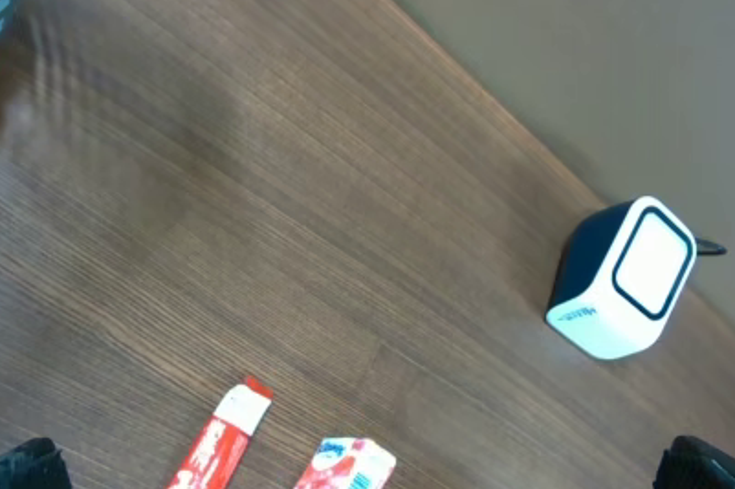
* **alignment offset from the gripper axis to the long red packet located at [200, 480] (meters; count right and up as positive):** -0.092, -0.185
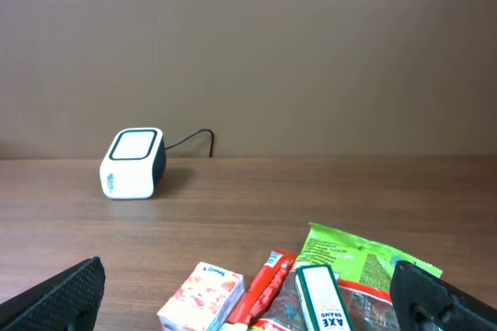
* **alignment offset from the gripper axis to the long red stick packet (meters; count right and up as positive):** 0.007, -0.165
